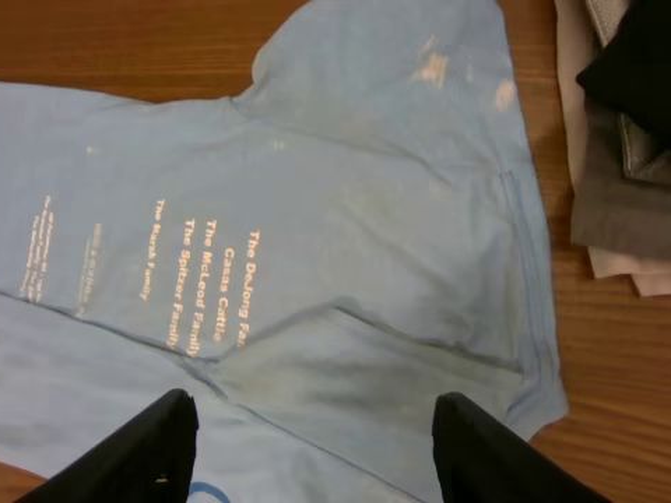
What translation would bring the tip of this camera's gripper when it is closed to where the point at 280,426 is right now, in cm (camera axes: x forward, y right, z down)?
(25.6, -3.8, 10.2)

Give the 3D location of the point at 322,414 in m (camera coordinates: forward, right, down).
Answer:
(0.344, -0.010, 0.123)

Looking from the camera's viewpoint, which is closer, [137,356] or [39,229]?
[137,356]

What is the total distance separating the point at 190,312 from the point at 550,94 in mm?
317

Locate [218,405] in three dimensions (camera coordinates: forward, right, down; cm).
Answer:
(36.3, -9.5, 12.5)

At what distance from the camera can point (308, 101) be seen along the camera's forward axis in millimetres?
358

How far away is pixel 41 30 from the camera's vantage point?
0.423 metres

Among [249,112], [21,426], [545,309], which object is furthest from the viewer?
[21,426]

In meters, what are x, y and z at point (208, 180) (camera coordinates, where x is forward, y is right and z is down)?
(0.374, -0.106, -0.059)

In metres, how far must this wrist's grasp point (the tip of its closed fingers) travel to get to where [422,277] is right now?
0.247

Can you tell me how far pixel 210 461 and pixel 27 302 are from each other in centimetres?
23.2

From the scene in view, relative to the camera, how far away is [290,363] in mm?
351

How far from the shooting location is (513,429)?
313mm

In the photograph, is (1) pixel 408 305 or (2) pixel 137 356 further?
(2) pixel 137 356

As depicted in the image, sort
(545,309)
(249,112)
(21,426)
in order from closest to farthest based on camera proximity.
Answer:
1. (545,309)
2. (249,112)
3. (21,426)

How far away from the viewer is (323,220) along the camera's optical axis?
0.350 meters

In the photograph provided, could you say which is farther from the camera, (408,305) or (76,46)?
(76,46)

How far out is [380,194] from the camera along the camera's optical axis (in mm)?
341

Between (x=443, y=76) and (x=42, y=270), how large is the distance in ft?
1.277

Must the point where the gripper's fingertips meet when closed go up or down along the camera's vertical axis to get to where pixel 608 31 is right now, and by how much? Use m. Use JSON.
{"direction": "up", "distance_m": 0.150}

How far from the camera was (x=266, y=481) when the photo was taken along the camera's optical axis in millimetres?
351

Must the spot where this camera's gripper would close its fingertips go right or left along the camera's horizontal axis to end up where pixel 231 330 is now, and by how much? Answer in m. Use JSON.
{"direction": "left", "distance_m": 0.080}

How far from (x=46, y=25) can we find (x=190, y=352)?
347mm

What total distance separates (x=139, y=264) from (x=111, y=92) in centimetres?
16.1

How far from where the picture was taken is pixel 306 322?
34.9 cm

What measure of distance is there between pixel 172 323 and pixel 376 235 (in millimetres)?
186

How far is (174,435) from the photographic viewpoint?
0.265ft
